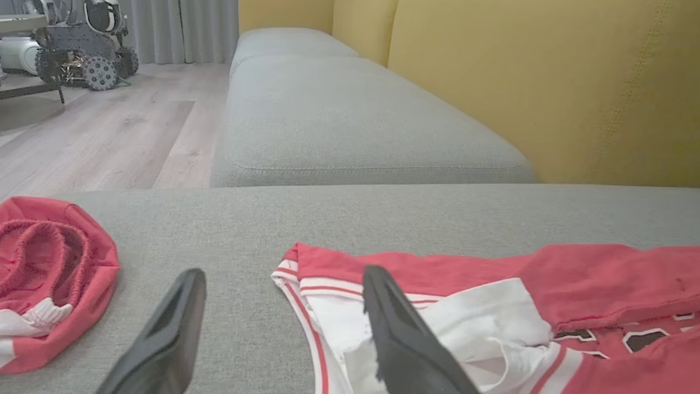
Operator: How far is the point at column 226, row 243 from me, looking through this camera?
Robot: The depth is 347 mm.
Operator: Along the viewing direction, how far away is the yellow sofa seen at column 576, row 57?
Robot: 745 mm.
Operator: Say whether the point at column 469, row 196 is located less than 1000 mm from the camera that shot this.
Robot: Yes
